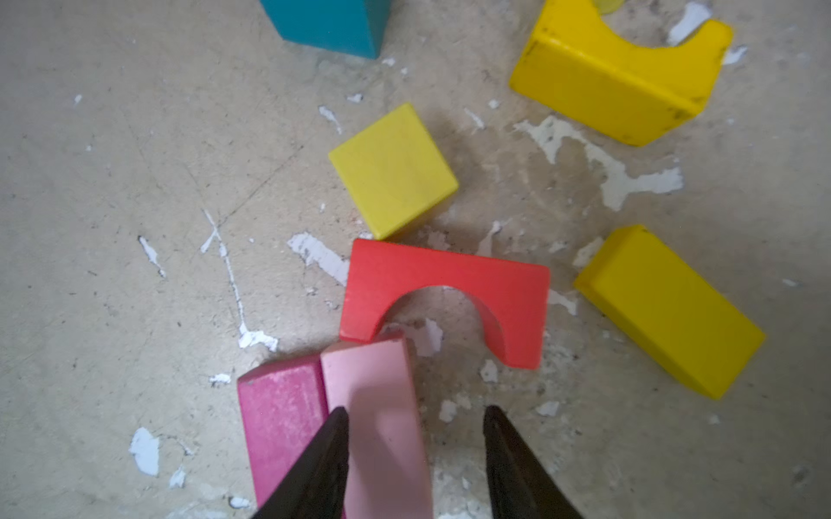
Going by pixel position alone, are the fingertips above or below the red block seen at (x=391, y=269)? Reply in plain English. The fingertips appear below the red block seen at (x=391, y=269) in the picture.
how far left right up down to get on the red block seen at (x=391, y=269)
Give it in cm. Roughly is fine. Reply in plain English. Move 1 centimetre left and 5 centimetres up.
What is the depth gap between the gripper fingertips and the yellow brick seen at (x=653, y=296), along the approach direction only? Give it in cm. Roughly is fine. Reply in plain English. 2 centimetres along the approach axis.
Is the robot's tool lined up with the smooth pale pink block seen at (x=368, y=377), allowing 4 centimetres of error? Yes
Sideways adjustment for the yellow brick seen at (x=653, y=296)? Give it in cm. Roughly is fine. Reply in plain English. Close to 8 centimetres right.
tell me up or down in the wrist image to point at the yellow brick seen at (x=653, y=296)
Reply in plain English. Camera frame says up.
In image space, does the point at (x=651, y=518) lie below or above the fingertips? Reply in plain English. The point at (x=651, y=518) appears below the fingertips in the camera image.
